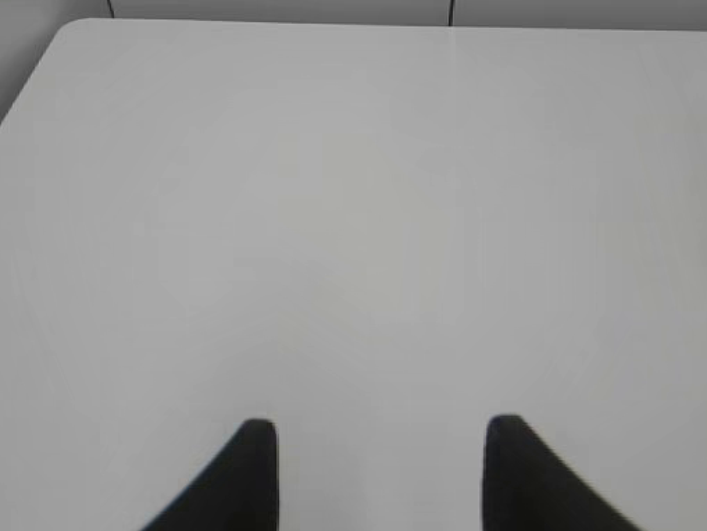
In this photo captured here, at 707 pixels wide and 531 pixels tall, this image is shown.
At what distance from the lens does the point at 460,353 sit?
1.242 ft

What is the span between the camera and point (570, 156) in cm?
50.1

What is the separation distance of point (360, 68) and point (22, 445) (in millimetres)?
385

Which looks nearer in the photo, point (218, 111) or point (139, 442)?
point (139, 442)

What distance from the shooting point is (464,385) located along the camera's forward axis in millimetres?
364

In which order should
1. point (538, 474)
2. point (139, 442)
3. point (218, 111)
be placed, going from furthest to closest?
point (218, 111)
point (139, 442)
point (538, 474)

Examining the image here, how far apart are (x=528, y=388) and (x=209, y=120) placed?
0.312m

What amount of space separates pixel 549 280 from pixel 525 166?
11.1cm

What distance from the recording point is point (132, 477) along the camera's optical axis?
1.075ft

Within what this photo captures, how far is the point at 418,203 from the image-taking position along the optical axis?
0.463 metres

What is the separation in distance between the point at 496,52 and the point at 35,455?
18.64 inches

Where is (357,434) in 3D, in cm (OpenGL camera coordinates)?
(0.2, -8.5, -34.4)

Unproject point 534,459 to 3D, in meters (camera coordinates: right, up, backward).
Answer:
(0.026, -0.028, -0.098)

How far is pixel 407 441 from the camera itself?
34.2 centimetres

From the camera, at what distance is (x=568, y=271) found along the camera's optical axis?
0.422 metres

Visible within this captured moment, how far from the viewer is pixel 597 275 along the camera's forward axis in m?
0.421

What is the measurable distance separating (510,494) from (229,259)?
34.2 centimetres

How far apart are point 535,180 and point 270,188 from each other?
187 millimetres

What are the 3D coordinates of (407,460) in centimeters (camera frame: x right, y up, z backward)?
(2.7, -9.6, -33.5)

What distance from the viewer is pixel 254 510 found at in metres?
0.098

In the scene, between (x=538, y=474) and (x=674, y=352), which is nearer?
(x=538, y=474)

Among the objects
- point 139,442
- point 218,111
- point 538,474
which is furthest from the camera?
point 218,111
